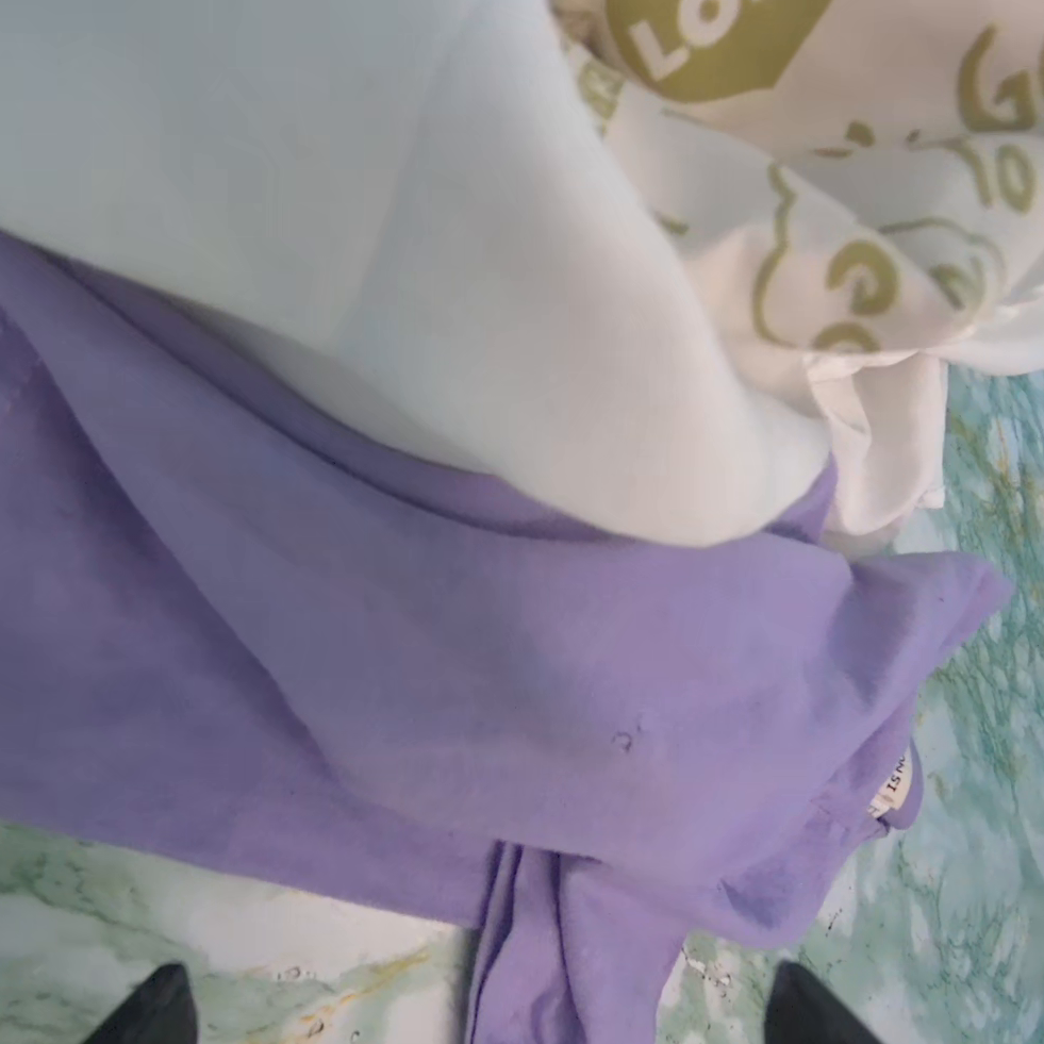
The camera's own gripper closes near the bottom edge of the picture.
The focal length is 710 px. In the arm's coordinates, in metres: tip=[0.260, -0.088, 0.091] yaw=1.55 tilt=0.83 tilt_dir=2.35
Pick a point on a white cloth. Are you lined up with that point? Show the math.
White cloth: pixel (556, 284)
Where the gripper would land if lowered vertically: (248, 872)
Offset right in the picture ≈ -0.015 m (measured in the arm's xy plane; from this camera angle, the point appears right of the landing spot)
Offset up in the picture ≈ 0.075 m
Picture right, in the arm's axes = (cos(yaw), sin(yaw)) = (cos(1.55), sin(1.55)) = (0.021, 1.000)
Picture up, in the arm's axes = (-sin(yaw), cos(yaw)) = (-1.000, 0.021)
Move = offset right * picture right + offset up * picture up = -0.015 * (0.021, 1.000) + 0.075 * (-1.000, 0.021) = (-0.075, -0.013) m
Target = tip + move = (0.260, -0.088) + (-0.075, -0.013) = (0.185, -0.101) m
Distance to move = sqrt((-0.075)^2 + (-0.013)^2) = 0.076 m
Lined up (within 0.02 m)? 0.076 >= 0.02, so no
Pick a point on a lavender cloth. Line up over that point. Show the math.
Lavender cloth: pixel (81, 595)
Where the gripper would land if lowered vertically: (248, 872)
Offset right in the picture ≈ -0.035 m
Offset up in the picture ≈ 0.055 m
Picture right, in the arm's axes = (cos(yaw), sin(yaw)) = (cos(1.55), sin(1.55)) = (0.021, 1.000)
Picture up, in the arm's axes = (-sin(yaw), cos(yaw)) = (-1.000, 0.021)
Move = offset right * picture right + offset up * picture up = -0.035 * (0.021, 1.000) + 0.055 * (-1.000, 0.021) = (-0.056, -0.034) m
Target = tip + move = (0.260, -0.088) + (-0.056, -0.034) = (0.204, -0.122) m
Distance to move = sqrt((-0.056)^2 + (-0.034)^2) = 0.066 m
Lined up to begin with (within 0.02 m)? 0.066 >= 0.02, so no
